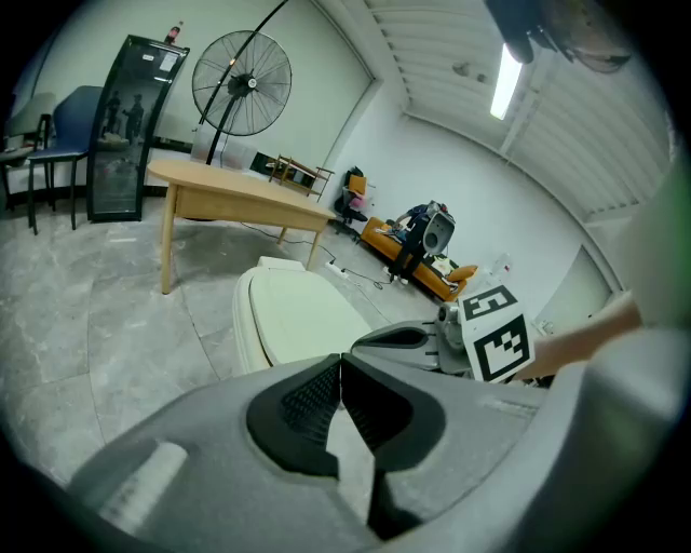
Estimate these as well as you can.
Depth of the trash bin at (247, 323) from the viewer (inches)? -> 7.7
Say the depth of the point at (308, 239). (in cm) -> 180.0
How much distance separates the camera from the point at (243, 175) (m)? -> 0.776
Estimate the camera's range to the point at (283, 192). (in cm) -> 84.9
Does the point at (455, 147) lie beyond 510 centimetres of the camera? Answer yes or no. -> no
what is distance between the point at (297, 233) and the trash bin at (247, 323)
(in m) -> 1.714
